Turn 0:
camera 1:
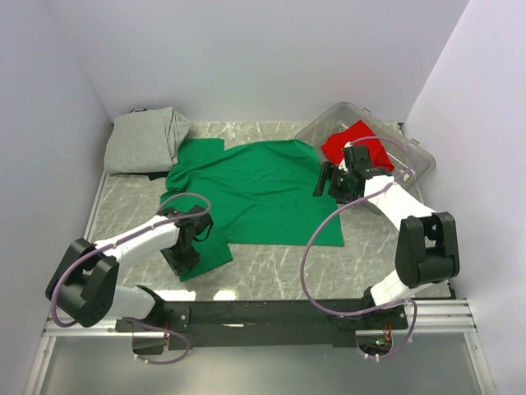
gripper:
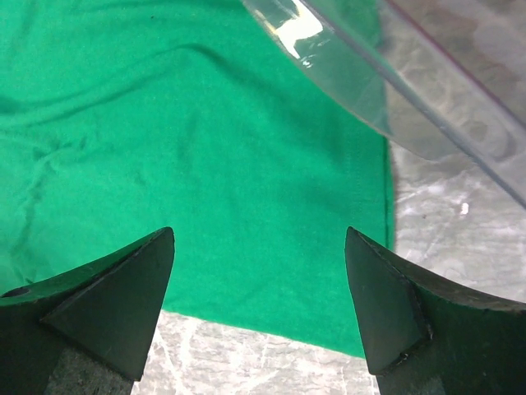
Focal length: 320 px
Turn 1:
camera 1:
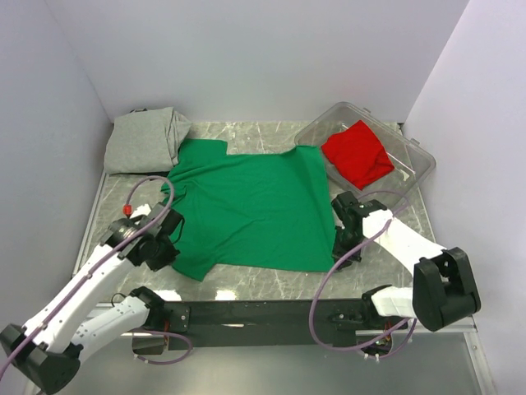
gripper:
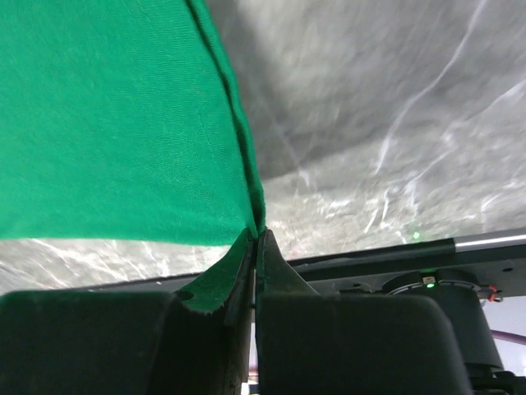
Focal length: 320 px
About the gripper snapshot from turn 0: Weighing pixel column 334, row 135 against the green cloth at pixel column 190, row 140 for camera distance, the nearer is pixel column 334, row 135.
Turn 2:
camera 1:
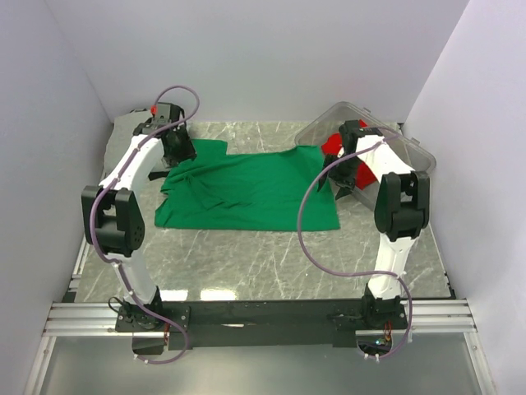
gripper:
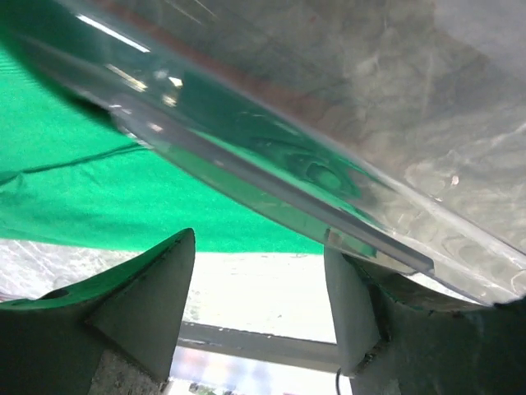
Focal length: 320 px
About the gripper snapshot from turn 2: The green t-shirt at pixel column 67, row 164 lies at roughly 25.5 centimeters from the camera.
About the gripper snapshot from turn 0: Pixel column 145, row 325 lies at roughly 11.6 centimeters from the camera.
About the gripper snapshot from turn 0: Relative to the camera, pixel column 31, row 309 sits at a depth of 6.2 centimeters.
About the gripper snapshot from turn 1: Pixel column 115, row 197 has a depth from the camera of 18.3 centimeters.
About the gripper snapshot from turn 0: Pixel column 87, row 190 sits 28.4 centimeters from the camera.
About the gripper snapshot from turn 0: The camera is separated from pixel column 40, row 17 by 23.4 centimeters.
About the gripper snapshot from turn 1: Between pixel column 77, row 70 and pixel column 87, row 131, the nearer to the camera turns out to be pixel column 77, row 70.
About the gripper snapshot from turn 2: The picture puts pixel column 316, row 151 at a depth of 18.3 centimeters.
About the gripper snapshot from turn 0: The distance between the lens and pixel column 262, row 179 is 22.1 centimeters.
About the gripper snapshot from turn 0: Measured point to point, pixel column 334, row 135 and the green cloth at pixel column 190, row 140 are 10.2 centimeters apart.
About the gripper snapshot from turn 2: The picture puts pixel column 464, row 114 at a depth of 14.7 centimeters.
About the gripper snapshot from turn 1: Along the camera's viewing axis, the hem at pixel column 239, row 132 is 14.1 centimeters out.
